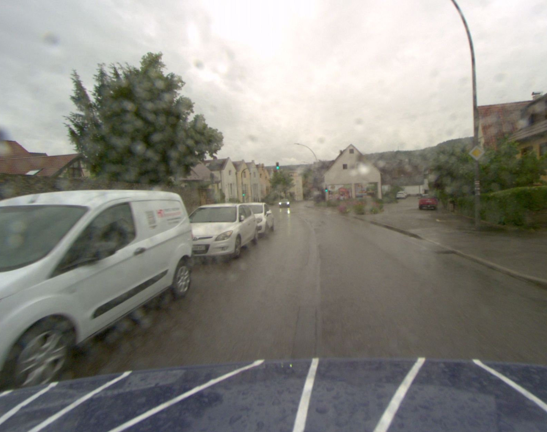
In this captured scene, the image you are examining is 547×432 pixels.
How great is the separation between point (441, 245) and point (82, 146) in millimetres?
14585

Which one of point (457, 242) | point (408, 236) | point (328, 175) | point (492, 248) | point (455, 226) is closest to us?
point (492, 248)

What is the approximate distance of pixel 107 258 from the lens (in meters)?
3.71

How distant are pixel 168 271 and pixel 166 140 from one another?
11628 millimetres

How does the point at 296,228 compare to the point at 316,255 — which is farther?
the point at 296,228

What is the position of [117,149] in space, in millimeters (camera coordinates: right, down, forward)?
(-6204, -2737, 13711)

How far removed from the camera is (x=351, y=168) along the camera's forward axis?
48.0 meters

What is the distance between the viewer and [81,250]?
349 cm

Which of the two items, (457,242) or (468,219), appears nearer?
(457,242)

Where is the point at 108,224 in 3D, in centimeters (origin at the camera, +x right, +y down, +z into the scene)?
(-187, 9, 397)

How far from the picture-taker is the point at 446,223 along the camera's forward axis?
14.0 metres

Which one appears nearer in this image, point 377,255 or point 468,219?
point 377,255

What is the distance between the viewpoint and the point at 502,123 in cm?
2505

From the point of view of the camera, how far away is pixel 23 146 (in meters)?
40.2

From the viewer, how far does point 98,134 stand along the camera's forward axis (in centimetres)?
1401

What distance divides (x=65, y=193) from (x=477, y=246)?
11213 mm

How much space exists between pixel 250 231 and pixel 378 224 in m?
8.84

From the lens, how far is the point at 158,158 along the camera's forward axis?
15.2 meters

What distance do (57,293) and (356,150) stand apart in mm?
48221

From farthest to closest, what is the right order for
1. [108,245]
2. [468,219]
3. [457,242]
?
1. [468,219]
2. [457,242]
3. [108,245]

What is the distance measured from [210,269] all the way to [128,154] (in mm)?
8540

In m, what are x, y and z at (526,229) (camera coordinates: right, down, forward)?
(8.36, 0.45, 9.28)

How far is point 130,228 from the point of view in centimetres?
424
